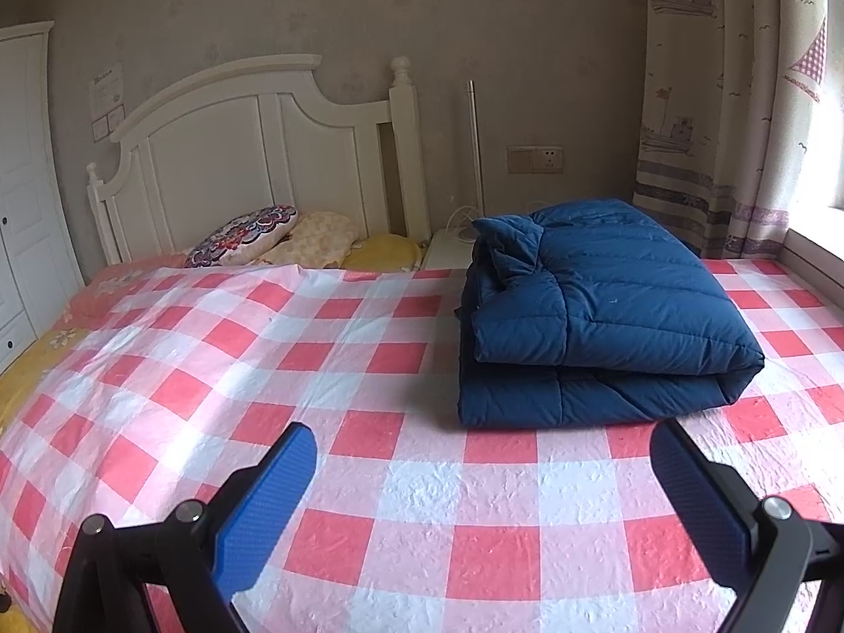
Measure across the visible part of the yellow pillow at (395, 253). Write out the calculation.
Actual size ≈ 21.1 cm
Endpoints: (350, 253), (422, 253)
Size in pixels = 422 - 350 = 72 px
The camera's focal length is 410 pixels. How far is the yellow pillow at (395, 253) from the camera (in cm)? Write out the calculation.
Distance = focal length · actual size / size in pixels = 410 · 21.1 / 72 = 120.2 cm
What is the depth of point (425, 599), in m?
0.199
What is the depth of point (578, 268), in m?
0.338
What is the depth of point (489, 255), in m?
0.438
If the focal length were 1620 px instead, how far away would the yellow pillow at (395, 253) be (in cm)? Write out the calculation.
Distance = focal length · actual size / size in pixels = 1620 · 21.1 / 72 = 474.8 cm
